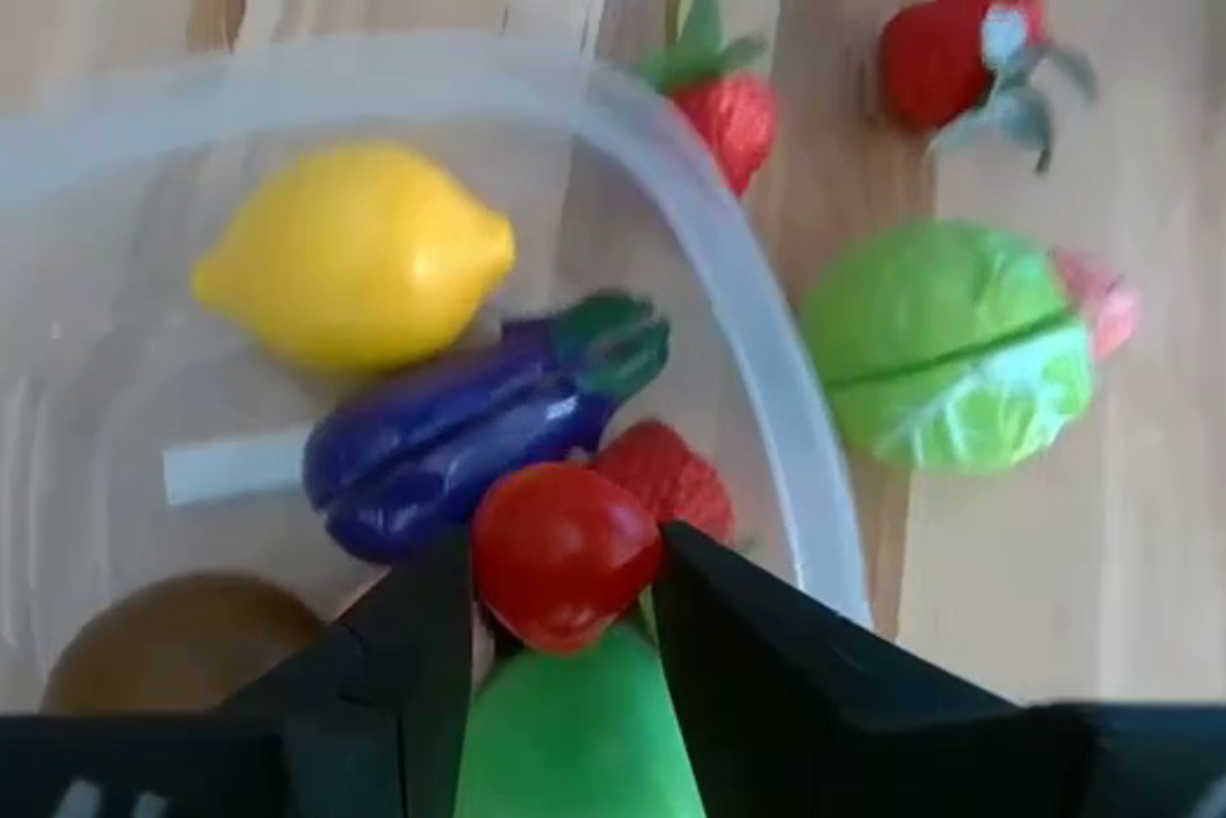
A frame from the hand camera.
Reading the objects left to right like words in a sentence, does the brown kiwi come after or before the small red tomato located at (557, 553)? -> before
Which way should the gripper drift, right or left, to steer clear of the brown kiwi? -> right
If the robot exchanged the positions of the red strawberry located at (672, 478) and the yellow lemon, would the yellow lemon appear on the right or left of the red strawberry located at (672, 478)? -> right
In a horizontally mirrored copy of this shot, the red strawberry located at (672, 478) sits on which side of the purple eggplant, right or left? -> left
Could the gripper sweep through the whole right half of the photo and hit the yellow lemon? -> no
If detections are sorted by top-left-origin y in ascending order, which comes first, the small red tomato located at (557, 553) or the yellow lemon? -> the yellow lemon
